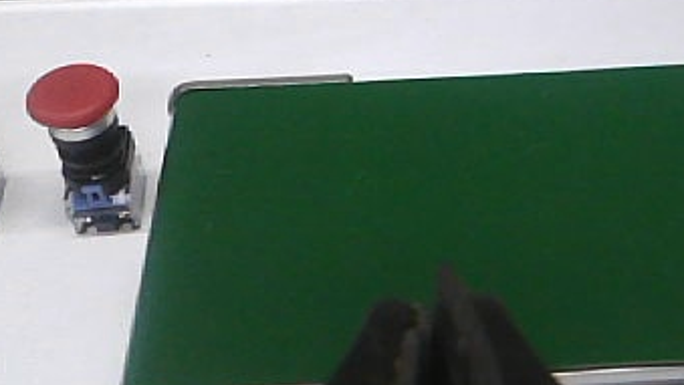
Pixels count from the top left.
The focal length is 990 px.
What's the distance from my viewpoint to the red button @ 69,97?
Approx. 42 cm
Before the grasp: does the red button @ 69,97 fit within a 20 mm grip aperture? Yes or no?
No
